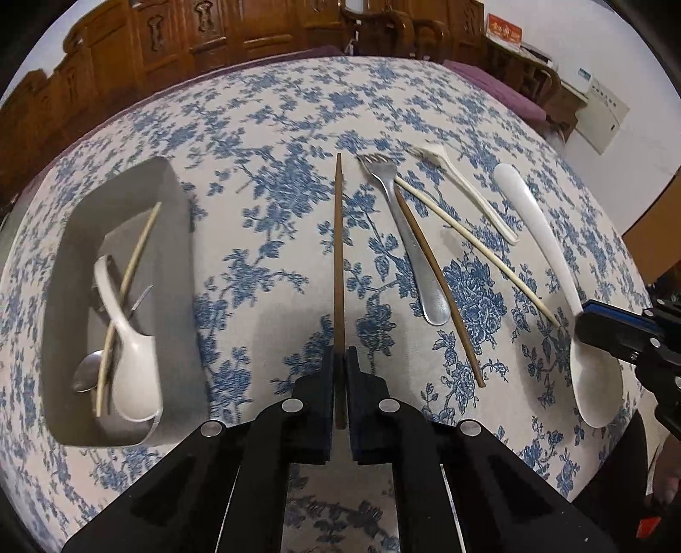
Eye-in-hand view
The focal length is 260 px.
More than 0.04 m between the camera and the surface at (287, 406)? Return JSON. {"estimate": true}
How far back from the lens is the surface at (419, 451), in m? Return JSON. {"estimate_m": 0.059}
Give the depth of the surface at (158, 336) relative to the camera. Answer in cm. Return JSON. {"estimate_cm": 10.0}
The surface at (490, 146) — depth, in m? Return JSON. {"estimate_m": 0.268}
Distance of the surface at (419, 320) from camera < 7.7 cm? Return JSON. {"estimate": false}
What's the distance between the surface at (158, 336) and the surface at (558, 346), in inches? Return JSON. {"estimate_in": 10.7}
